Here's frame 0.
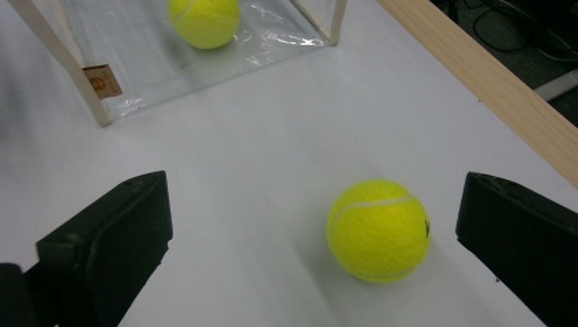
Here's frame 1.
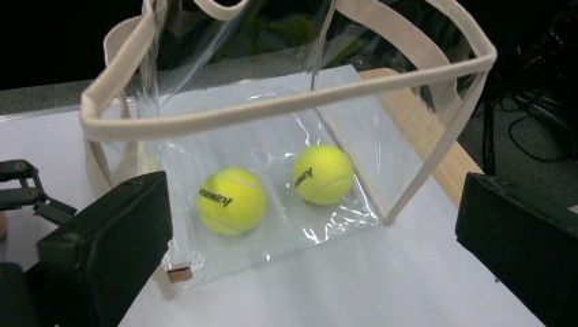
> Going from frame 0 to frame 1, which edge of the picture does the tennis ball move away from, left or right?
right
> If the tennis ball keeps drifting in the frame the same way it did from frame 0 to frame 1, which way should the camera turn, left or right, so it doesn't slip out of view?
left
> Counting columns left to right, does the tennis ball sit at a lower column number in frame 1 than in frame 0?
yes
